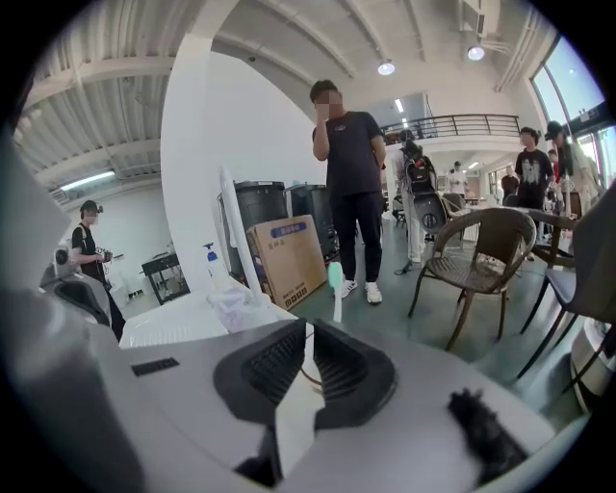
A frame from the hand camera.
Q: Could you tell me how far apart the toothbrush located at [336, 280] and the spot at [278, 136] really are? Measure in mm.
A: About 2516 mm
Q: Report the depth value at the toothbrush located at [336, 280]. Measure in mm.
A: About 187 mm
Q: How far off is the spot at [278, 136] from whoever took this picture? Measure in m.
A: About 1.910 m
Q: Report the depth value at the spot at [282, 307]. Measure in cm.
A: About 103.1 cm
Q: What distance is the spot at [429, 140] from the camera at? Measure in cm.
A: About 339.9 cm
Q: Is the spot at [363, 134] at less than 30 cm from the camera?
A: Nope
